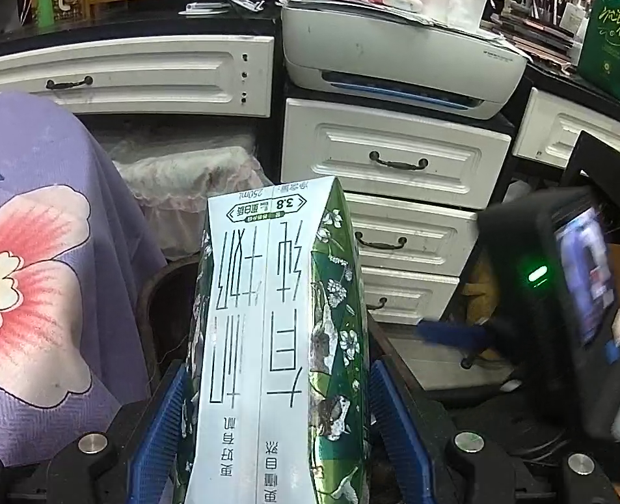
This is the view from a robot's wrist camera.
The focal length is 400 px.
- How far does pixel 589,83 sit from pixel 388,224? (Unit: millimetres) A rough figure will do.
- around 554 millimetres
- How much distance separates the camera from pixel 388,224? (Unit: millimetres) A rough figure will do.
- around 799 millimetres
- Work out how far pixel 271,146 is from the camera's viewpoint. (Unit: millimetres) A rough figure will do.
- around 742 millimetres
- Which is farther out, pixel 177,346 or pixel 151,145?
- pixel 151,145
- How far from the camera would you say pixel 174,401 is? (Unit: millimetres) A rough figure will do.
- around 92 millimetres
